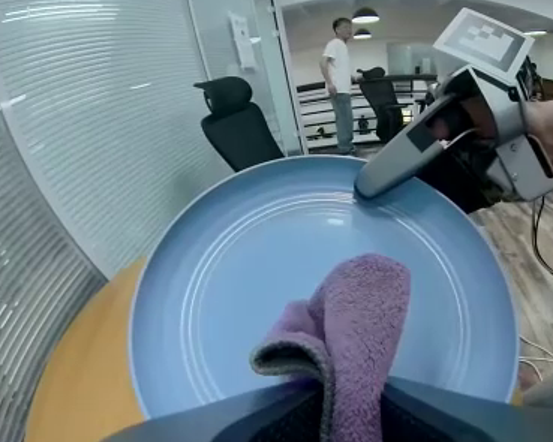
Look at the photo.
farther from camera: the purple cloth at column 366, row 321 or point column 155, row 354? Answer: point column 155, row 354
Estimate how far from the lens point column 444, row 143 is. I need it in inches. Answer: 5.3 in
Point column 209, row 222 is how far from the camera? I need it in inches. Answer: 7.2 in
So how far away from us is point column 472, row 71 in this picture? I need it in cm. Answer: 10.6 cm
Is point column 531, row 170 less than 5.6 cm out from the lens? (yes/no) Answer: no
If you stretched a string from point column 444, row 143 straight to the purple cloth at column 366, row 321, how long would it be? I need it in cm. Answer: 14.1 cm
